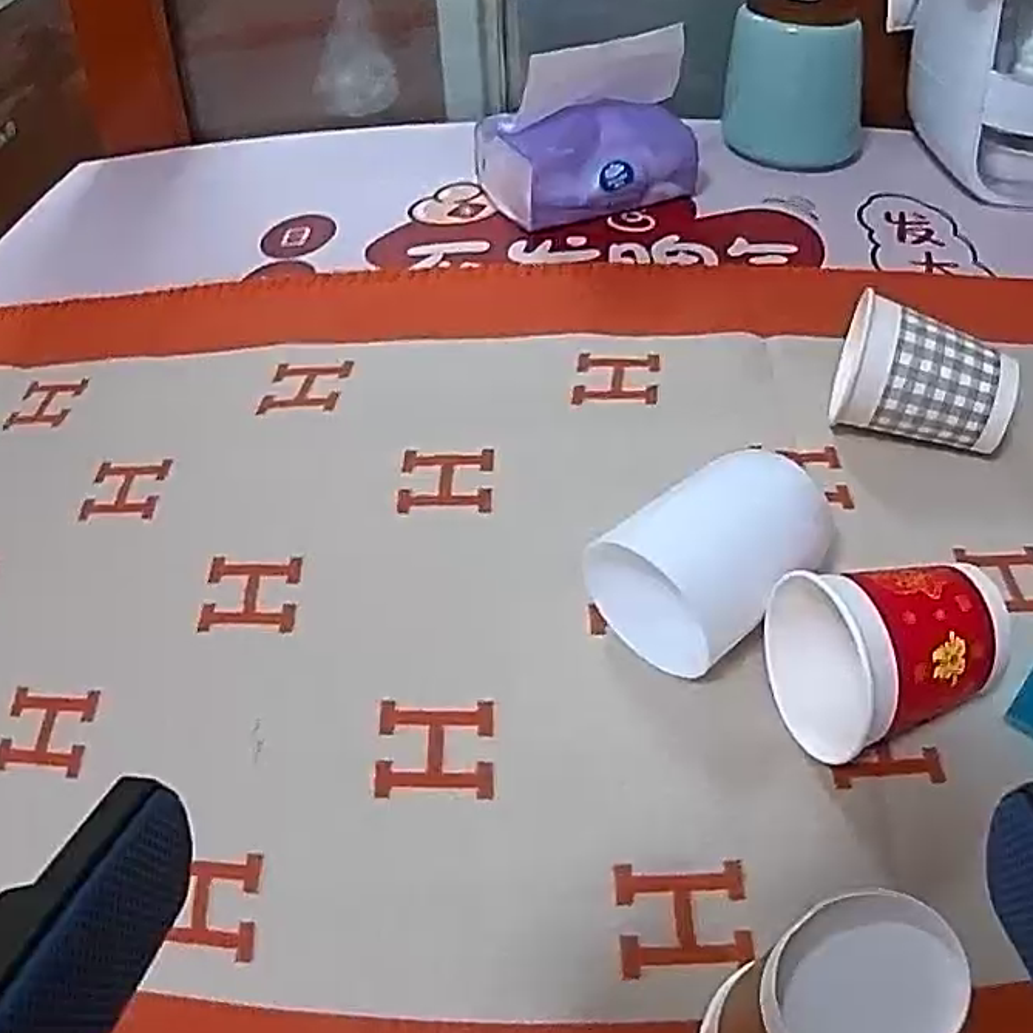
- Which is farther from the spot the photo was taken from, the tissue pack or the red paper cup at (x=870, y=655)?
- the tissue pack
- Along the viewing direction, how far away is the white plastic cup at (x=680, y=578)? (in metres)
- roughly 0.340 m
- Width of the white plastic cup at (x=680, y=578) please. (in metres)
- roughly 0.059 m
